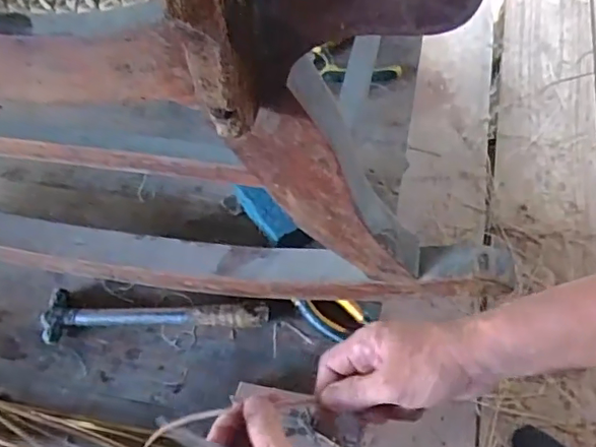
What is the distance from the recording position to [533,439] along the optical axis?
1.159m

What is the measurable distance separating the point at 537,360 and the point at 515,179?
1200mm

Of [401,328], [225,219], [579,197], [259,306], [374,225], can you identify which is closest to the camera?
[401,328]

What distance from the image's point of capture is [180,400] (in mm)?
585

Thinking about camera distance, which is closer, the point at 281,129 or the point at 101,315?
the point at 281,129

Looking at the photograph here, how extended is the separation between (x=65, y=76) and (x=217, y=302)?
0.304m

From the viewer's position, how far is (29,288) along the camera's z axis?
2.161 ft

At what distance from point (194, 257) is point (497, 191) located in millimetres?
1069

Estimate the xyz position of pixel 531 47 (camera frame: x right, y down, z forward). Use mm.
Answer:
(724, -546, 1736)

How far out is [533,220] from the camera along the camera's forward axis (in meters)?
1.430

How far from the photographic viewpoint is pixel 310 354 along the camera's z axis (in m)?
0.599

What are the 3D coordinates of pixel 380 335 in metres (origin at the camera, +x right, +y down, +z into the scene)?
(0.062, 0.085, 0.430)

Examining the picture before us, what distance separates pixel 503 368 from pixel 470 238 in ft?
3.503

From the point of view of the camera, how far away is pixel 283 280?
0.578 meters

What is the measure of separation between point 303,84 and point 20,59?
0.628 feet

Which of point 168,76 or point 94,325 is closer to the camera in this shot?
point 168,76

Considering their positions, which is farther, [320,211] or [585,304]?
[320,211]

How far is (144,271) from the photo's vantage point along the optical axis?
2.049 feet

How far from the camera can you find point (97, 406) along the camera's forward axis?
583 millimetres

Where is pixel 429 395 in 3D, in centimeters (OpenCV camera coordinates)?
(9.3, 12.1, 39.8)

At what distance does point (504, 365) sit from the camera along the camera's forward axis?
1.277ft

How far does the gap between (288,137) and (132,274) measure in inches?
12.19

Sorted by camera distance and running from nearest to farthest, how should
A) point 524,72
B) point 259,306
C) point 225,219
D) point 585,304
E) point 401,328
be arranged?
point 585,304 < point 401,328 < point 259,306 < point 225,219 < point 524,72
